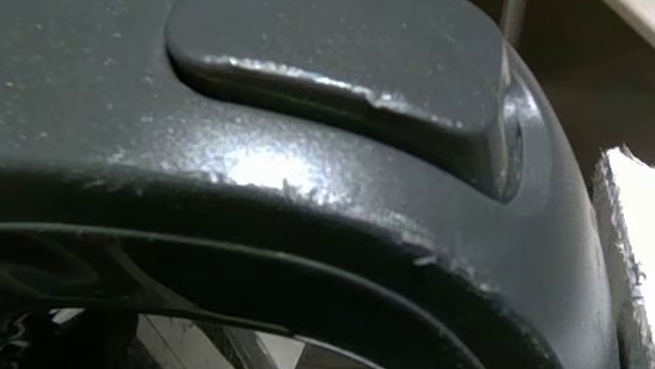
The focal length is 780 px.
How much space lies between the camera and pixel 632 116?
0.676 m

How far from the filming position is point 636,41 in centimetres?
64.0

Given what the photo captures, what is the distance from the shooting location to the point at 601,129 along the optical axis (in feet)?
2.381

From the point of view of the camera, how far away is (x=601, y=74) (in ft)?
2.280
